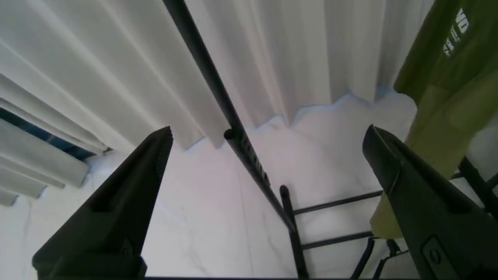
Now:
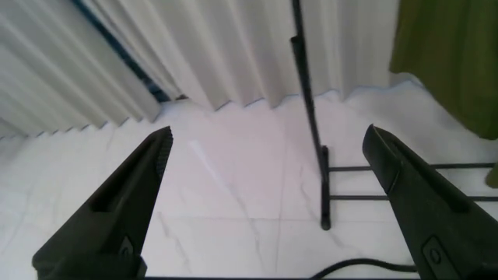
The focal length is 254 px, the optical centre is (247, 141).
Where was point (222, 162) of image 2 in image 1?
[173, 224]
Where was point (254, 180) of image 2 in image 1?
[215, 241]
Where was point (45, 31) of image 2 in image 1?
out of view
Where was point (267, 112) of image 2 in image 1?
[212, 152]
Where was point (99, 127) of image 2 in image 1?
[11, 204]
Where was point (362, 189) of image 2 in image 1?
[330, 230]
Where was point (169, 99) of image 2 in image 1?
[93, 154]
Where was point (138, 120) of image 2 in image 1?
[61, 187]
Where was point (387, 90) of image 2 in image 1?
[332, 106]
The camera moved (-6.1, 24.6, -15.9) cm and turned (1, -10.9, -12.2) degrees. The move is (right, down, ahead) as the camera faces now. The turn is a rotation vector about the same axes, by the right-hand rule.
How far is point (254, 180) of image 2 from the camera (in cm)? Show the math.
Same point in image 1: (215, 241)
Lens distortion: small
Without the rotation = (215, 241) rotated by (-1, 10.9, 12.2) degrees = (242, 241)
Parallax in y = 241 − 180 = 61 px
Pixels from centre = 241 − 141 = 100 px
Depth = (focal length × move down − pixels from centre × move ahead) / parallax = (254 × 24.6 − 100 × (-15.9)) / 61 = (6248.4 − (-1590)) / 61 = 7838.4 / 61 = 128.5 cm
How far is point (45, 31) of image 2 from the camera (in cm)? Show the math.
Same point in image 1: out of view, so can't triangulate
Estimated depth ≈ 146.9 cm
